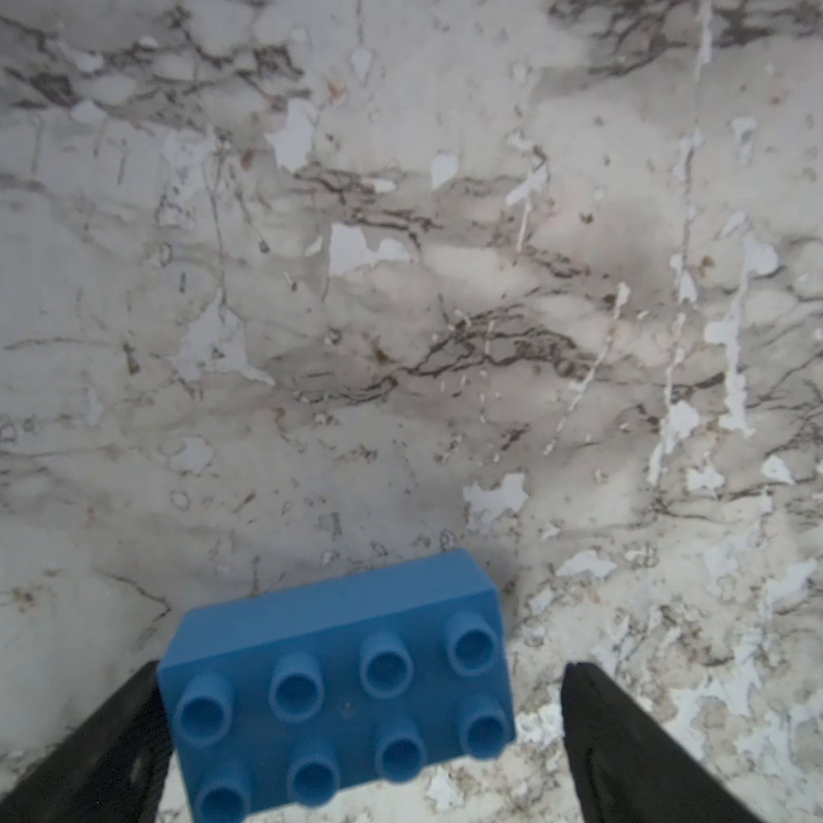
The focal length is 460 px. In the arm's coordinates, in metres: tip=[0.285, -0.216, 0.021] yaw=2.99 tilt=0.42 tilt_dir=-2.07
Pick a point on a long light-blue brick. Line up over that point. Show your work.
Long light-blue brick: pixel (342, 683)
Spot straight below the gripper: (364, 681)
Error right in the image ≈ -0.005 m
Error up in the image ≈ 0.008 m
Image right, in the arm's axes = (cos(yaw), sin(yaw)) = (cos(2.99), sin(2.99)) = (-0.989, 0.151)
Image up, in the arm's axes = (-sin(yaw), cos(yaw)) = (-0.151, -0.989)
Move = error right · image right + error up · image up = -0.005 · (-0.989, 0.151) + 0.008 · (-0.151, -0.989) = (0.004, -0.009) m
Target = tip + move = (0.285, -0.216) + (0.004, -0.009) = (0.289, -0.225) m
Distance to move = √(0.004² + (-0.009)²) = 0.010 m
Lined up to begin with (within 0.02 m)? 0.010 < 0.02, so yes
